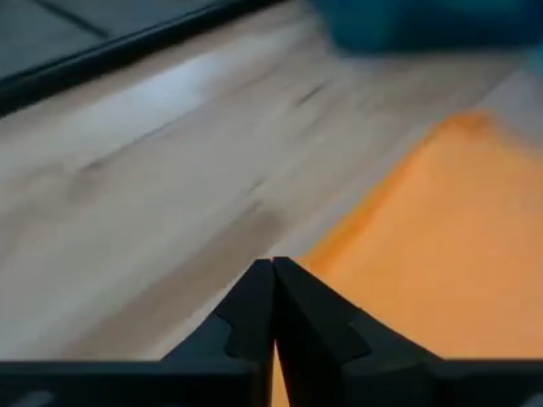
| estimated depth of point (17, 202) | 23.7 cm |
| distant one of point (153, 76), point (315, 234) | point (153, 76) |
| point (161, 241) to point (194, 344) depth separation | 16.2 cm |
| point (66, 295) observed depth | 19.6 cm |
